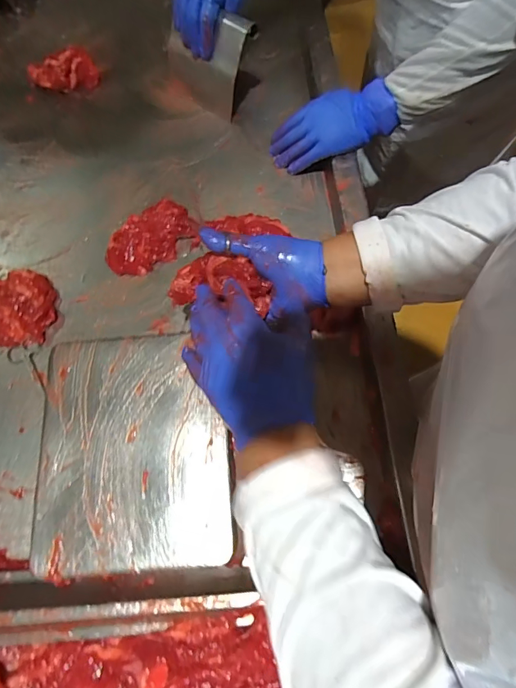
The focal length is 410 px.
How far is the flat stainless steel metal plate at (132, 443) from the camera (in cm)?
39.4
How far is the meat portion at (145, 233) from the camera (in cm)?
59.2
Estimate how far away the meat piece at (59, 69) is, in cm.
69.0
